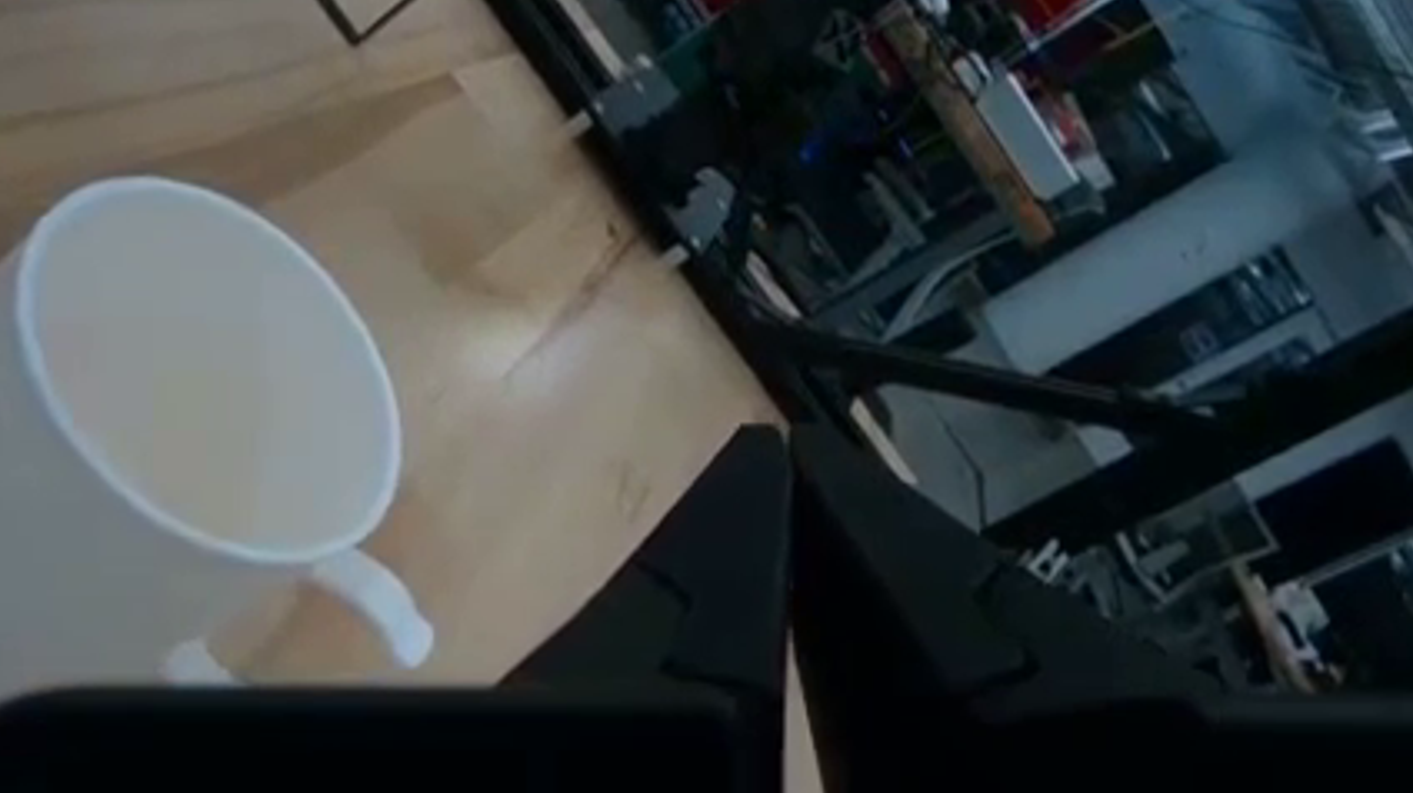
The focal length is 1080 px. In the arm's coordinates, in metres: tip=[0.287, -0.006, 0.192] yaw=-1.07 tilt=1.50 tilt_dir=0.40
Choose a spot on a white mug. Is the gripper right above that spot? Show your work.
White mug: pixel (31, 518)
Spot straight below the gripper: below the picture
Error right in the picture ~ -0.032 m
Error up in the picture ~ 0.055 m
Picture right, in the arm's axes = (cos(yaw), sin(yaw)) = (cos(-1.07), sin(-1.07)) = (0.480, -0.877)
Picture up, in the arm's axes = (-sin(yaw), cos(yaw)) = (0.877, 0.480)
Move = error right * picture right + error up * picture up = -0.032 * (0.480, -0.877) + 0.055 * (0.877, 0.480) = (0.033, 0.054) m
New position = tip + move = (0.287, -0.006) + (0.033, 0.054) = (0.320, 0.048) m
Length of the move = sqrt(0.033**2 + 0.054**2) = 0.063 m
Lined up (within 0.02 m)? 0.063 >= 0.02, so no
